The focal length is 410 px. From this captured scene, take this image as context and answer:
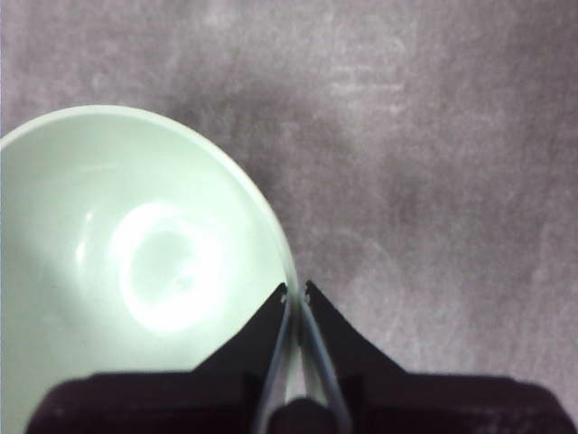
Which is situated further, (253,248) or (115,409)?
(253,248)

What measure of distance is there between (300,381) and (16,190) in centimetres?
13.4

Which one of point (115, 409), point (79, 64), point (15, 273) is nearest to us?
point (115, 409)

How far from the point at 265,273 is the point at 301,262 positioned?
0.030 metres

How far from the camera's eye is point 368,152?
18.0cm

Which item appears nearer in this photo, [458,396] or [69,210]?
[458,396]

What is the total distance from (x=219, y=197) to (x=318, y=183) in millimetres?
47

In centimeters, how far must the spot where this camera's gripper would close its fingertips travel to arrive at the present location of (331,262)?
4.9

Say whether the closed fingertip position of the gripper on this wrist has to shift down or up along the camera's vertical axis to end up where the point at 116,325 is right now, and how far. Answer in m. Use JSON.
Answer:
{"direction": "down", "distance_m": 0.021}

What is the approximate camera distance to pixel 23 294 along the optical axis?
0.158 metres

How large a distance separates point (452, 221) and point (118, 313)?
0.146m

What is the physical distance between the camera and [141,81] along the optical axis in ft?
0.701

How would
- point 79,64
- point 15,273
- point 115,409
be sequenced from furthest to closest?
1. point 79,64
2. point 15,273
3. point 115,409

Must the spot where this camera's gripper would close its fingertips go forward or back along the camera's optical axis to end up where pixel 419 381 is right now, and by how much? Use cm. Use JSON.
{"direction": "back", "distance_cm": 7.6}

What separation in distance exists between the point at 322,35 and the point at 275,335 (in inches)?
5.84

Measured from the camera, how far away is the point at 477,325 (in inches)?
6.39

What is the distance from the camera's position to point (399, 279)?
6.75 inches

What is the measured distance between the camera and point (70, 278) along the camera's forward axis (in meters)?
0.169

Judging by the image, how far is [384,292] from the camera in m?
0.172

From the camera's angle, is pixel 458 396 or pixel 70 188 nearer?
pixel 458 396

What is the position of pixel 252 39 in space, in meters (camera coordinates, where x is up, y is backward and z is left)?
(0.086, -0.199, 0.021)

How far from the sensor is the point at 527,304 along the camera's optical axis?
6.24 inches

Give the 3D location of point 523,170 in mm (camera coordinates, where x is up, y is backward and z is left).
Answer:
(18, -163, -91)

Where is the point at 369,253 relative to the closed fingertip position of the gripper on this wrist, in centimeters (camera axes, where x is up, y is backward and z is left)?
(0.9, -4.2, -3.2)

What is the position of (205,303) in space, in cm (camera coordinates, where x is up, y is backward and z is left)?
(-3.8, -17.5, 3.9)

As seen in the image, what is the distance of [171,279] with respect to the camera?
177 mm

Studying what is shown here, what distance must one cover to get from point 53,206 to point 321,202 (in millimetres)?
108
